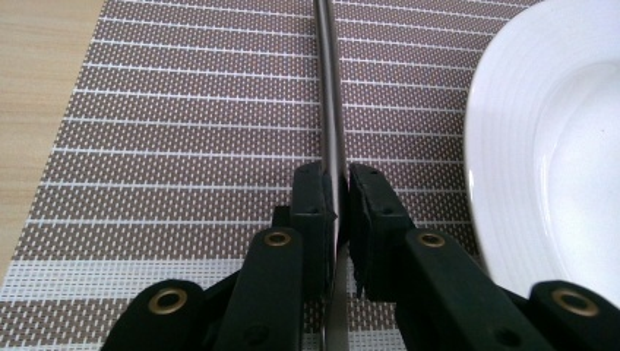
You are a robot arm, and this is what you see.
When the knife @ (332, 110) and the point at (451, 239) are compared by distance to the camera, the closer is the point at (451, 239).
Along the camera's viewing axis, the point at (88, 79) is 4.8in out.
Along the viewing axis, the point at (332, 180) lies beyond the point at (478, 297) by 1.8in.
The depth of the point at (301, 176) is 3.6in.
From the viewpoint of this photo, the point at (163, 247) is 4.0in away.
